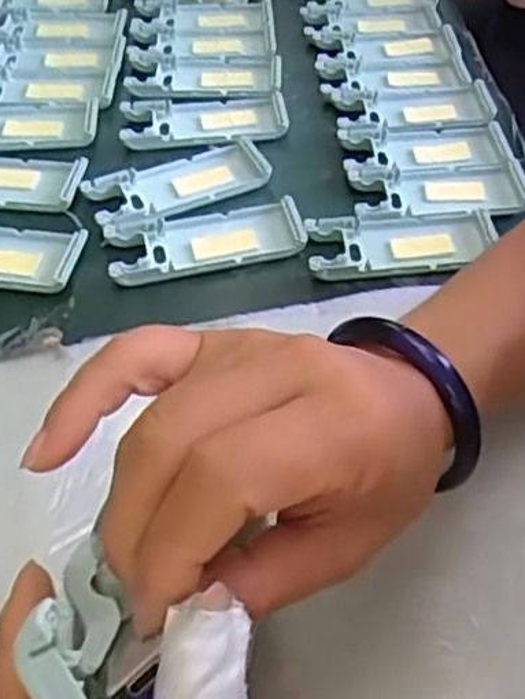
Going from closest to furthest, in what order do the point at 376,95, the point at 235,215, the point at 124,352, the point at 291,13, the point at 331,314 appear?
1. the point at 124,352
2. the point at 331,314
3. the point at 235,215
4. the point at 376,95
5. the point at 291,13

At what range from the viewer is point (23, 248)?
43.8 cm

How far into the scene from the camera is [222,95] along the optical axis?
1.714 feet

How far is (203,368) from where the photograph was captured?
0.233 m

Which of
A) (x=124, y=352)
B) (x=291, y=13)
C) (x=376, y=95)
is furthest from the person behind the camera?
(x=291, y=13)

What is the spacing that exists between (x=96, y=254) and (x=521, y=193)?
245 mm

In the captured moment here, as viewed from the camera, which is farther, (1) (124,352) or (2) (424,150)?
(2) (424,150)

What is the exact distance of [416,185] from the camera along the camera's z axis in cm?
46.2

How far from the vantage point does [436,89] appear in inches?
20.52

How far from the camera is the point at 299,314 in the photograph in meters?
0.392

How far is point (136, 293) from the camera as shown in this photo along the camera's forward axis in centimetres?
42.1

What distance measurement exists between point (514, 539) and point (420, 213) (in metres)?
0.196

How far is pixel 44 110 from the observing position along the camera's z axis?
51.4 cm

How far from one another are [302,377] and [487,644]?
5.71 inches

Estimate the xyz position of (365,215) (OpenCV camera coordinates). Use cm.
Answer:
(5.8, -7.6, 44.0)

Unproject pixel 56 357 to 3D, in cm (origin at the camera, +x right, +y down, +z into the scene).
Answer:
(-9.3, 0.2, 37.6)

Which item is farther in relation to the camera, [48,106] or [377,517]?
[48,106]

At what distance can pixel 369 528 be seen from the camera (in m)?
0.234

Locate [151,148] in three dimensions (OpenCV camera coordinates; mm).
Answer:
(-70, -126, 493)

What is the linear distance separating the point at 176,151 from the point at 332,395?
0.320 metres

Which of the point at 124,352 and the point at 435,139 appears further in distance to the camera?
the point at 435,139

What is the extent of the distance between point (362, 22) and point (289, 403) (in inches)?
18.09

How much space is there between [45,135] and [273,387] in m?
0.348
